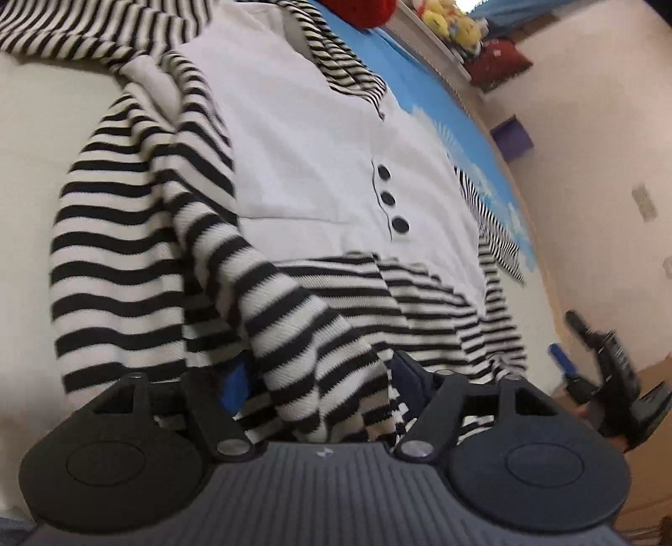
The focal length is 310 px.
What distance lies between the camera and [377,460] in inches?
2.21

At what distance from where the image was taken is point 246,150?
205 millimetres

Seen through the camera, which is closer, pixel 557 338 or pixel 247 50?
pixel 247 50

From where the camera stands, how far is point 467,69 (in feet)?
4.23

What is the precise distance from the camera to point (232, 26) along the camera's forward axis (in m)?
0.26

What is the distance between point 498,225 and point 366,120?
50.0 centimetres

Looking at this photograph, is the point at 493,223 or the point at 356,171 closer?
the point at 356,171

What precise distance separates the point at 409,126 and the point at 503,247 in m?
0.36

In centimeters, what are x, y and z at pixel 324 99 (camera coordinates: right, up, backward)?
(-0.5, 20.6, -31.2)

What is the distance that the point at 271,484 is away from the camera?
4.9 centimetres

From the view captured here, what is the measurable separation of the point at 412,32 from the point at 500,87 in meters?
0.64

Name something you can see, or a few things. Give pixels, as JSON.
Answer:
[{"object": "striped sleeve", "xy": [269, 303]}, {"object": "blue-and-cream bed cover", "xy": [441, 105]}]

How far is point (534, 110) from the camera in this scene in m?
1.23

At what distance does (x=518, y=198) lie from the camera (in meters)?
1.12

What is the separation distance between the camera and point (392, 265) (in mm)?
279

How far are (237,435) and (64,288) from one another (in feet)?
0.36

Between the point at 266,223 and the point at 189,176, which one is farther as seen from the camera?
the point at 266,223

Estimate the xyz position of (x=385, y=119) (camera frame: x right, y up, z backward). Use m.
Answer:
(0.085, 0.240, -0.412)
